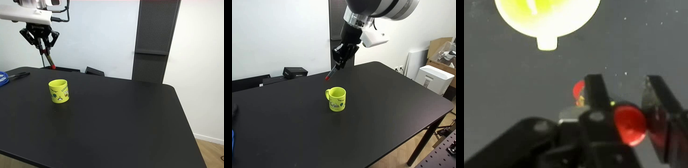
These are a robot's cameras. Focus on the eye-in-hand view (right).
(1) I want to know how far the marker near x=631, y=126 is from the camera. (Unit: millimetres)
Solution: 160mm
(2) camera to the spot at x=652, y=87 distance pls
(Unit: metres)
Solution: 0.157m
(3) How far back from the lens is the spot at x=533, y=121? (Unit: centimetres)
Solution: 12.2cm
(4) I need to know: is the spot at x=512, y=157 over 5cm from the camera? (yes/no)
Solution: yes
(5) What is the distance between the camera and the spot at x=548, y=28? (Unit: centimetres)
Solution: 32.9cm
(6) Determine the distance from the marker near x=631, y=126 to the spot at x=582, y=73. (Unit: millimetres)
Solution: 332mm
